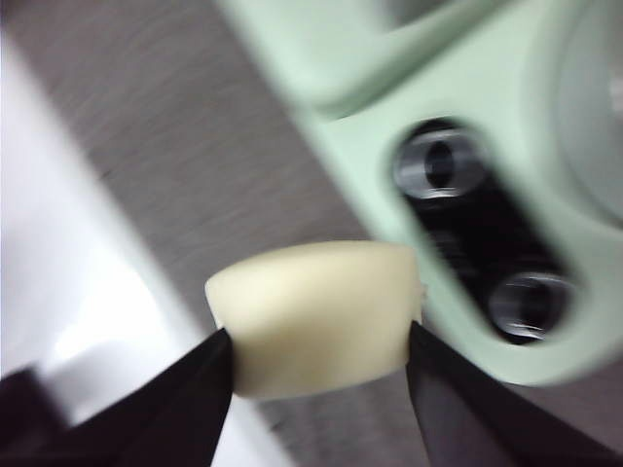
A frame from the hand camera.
**Question:** From this vantage point, how far off is the point at 108,89 in centimeters? Number only.
**Answer:** 31.1

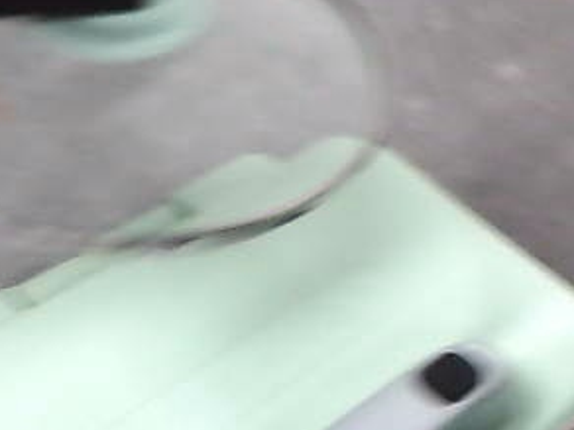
**Question:** From this vantage point, how far off is the point at 6,407 in centimeters? Number only.
**Answer:** 30.9

